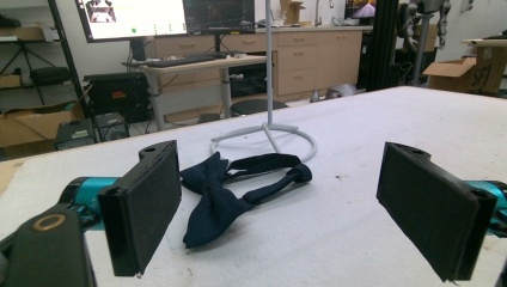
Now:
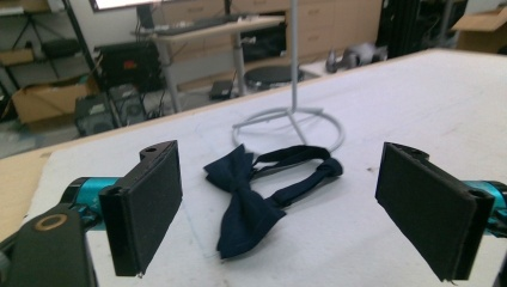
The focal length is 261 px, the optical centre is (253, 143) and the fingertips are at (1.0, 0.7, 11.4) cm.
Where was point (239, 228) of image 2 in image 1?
[206, 221]
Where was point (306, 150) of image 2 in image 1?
[278, 157]
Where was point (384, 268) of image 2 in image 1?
[344, 257]
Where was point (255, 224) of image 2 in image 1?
[221, 215]
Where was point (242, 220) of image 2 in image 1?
[210, 214]
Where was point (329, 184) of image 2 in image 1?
[298, 189]
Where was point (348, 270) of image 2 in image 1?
[310, 259]
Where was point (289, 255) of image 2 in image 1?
[254, 246]
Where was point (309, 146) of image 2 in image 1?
[281, 154]
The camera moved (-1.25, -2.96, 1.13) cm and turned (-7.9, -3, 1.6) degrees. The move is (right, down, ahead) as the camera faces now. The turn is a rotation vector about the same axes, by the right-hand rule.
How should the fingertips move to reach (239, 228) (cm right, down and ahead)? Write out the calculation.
Match in image 1: (206, 221)
Lens distortion: small
Corrected for the turn = (206, 221) rotated by (7.9, 3, -1.6) degrees = (223, 184)
Shift in y = 184 - 228 = -44 px
Pixels from centre = 184 - 143 = 41 px
Depth = (focal length × move down - pixels from centre × move ahead) / shift = (261 × (-2.96) - 41 × 1.13) / (-44) = (-772.56 - 46.33) / (-44) = -818.89 / (-44) = 18.6 cm
Right of the camera = (x - centre x) × depth / focal length = (239 - 253) × 18.6 / 261 = -1.0 cm
Down from the camera = (y - centre y) × depth / focal length = (228 - 143) × 18.6 / 261 = 6.1 cm
Offset = (right, down, depth) - fingertips = (-1.0, 6.1, 18.6) - (1.0, 0.7, 11.4) = (-2.0, 5.4, 7.2) cm
Would the fingertips close on that exact spot? no
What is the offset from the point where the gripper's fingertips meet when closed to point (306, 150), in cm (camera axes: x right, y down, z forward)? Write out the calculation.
Match in image 1: (278, 157)
Lens distortion: small
Corrected for the turn = (278, 157) rotated by (7.9, 3, -1.6) degrees = (292, 120)
Shift in y = 120 - 150 = -30 px
Pixels from centre = 120 - 143 = -23 px
Depth = (focal length × move down - pixels from centre × move ahead) / shift = (261 × (-2.96) - (-23) × 1.13) / (-30) = (-772.56 - (-25.99)) / (-30) = -746.57 / (-30) = 24.9 cm
Right of the camera = (x - centre x) × depth / focal length = (306 - 253) × 24.9 / 261 = 5.1 cm
Down from the camera = (y - centre y) × depth / focal length = (150 - 143) × 24.9 / 261 = 0.7 cm
Offset = (right, down, depth) - fingertips = (5.1, 0.7, 24.9) - (1.0, 0.7, 11.4) = (4.1, 0.0, 13.5) cm
Would the fingertips close on that exact spot? no
